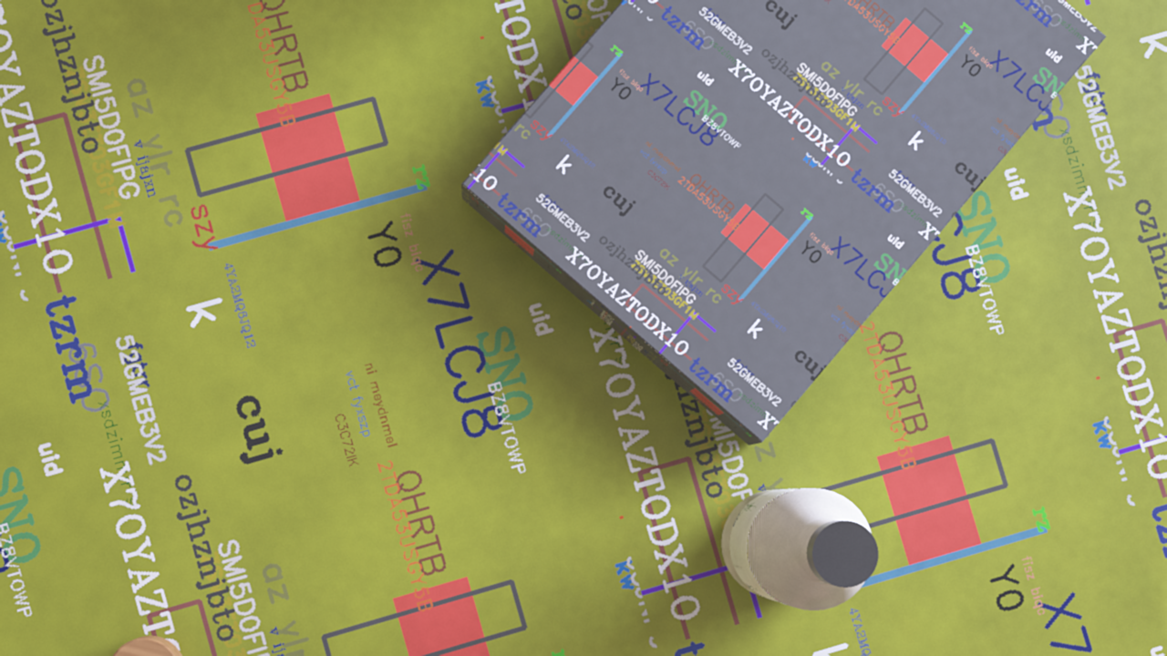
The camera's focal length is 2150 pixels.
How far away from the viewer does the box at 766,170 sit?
45.4 inches.
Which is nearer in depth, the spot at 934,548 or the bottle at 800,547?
The bottle at 800,547.
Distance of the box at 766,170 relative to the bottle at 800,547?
9.5 inches.
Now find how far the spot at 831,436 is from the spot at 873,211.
5.2 inches.
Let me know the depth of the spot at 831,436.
47.4 inches.
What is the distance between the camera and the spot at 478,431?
47.0 inches.
